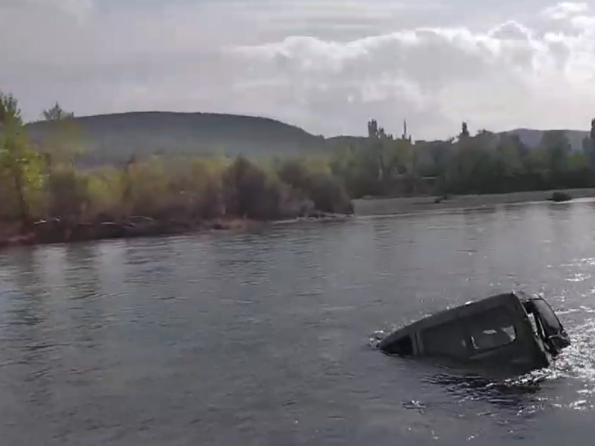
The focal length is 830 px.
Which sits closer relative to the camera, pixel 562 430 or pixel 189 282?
pixel 562 430

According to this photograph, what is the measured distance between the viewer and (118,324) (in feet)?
107

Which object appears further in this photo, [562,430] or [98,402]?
[98,402]

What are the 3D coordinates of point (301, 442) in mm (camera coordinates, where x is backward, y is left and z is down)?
(-17417, -91, 4605)

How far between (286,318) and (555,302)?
34.0ft

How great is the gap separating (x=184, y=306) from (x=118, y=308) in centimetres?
293

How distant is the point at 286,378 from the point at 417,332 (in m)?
3.96

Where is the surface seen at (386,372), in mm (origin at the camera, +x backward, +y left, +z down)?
(-22217, -2403, 4026)

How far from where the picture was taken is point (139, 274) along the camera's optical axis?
50340 millimetres

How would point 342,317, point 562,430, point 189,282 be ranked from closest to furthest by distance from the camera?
point 562,430 → point 342,317 → point 189,282

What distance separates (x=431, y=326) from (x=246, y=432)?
22.7 feet

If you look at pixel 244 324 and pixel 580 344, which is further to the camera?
pixel 244 324

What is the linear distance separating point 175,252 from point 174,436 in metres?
49.1

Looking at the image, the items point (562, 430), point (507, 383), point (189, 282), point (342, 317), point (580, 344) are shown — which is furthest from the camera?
point (189, 282)

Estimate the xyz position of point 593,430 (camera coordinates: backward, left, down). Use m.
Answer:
(-16.93, -6.12, 4.30)

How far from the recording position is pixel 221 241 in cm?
7603

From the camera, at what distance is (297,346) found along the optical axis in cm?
2649

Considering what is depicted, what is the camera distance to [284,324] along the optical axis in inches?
1198

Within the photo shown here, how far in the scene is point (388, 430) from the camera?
1770cm

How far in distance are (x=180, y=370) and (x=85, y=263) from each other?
37.8m

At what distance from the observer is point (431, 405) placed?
1920 cm

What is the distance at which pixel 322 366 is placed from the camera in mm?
23631

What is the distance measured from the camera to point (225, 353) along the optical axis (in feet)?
85.9
